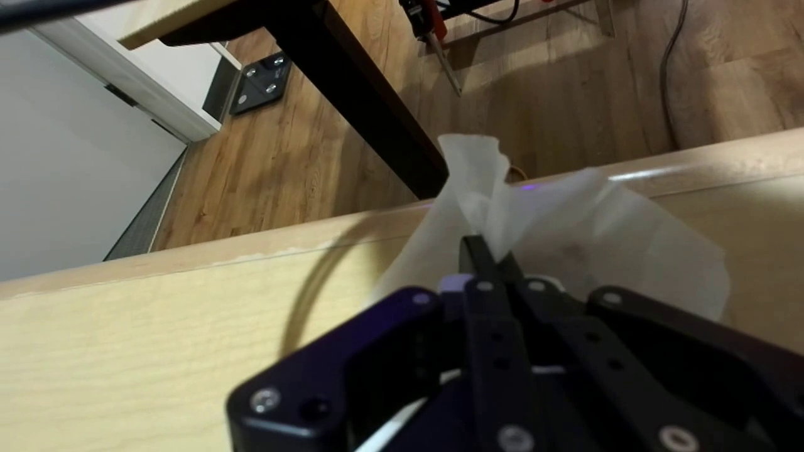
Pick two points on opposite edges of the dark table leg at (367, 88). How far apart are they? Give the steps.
Physical span ≈ 8.7 cm
Edge pixels: (340, 112), (383, 75)
Span in the image = √((383 − 340)² + (112 − 75)²) = 57 px
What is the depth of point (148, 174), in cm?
186.5
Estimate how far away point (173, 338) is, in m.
0.252
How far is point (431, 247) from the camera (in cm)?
17.3
